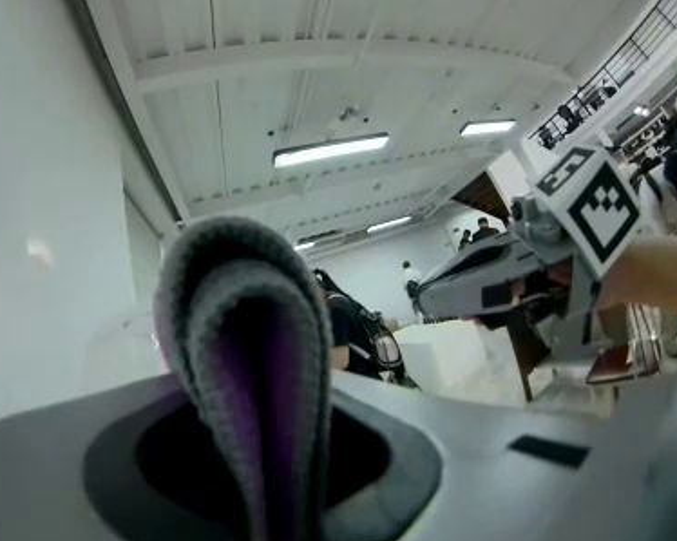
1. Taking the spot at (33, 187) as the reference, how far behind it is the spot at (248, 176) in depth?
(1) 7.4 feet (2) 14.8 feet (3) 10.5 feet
1
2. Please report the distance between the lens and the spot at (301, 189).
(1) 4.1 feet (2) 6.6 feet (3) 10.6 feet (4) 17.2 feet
3
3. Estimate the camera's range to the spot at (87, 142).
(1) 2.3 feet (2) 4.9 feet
1
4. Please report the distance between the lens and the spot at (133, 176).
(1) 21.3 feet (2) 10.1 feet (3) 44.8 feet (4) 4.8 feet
4
